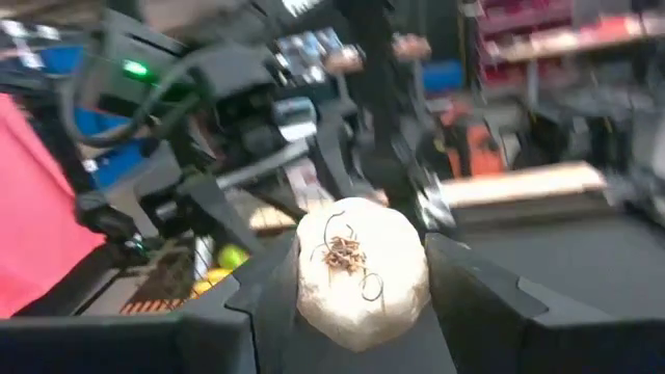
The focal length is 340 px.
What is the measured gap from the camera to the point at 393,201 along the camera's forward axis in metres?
0.56

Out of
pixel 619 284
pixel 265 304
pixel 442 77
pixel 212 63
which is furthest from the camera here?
pixel 442 77

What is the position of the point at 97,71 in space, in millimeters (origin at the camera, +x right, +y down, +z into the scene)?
(-167, -83, 234)

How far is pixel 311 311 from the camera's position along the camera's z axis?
9.6cm

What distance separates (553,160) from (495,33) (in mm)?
2292

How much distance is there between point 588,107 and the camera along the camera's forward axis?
1.96 metres

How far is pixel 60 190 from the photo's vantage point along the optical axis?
220.7cm

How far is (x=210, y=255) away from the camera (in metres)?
0.62

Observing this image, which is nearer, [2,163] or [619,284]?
[619,284]

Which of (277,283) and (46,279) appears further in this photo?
(46,279)

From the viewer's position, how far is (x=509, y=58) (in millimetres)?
2886

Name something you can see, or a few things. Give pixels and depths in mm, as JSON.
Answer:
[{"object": "white garlic bulb", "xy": [362, 272], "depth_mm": 94}]

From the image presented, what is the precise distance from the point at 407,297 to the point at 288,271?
0.112 feet

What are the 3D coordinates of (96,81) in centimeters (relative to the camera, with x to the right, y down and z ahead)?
(-16.8, -7.6, 23.5)

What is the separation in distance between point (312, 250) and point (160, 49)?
0.25m

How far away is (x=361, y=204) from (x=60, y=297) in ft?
9.01

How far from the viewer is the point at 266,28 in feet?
1.05

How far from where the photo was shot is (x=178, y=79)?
254 millimetres
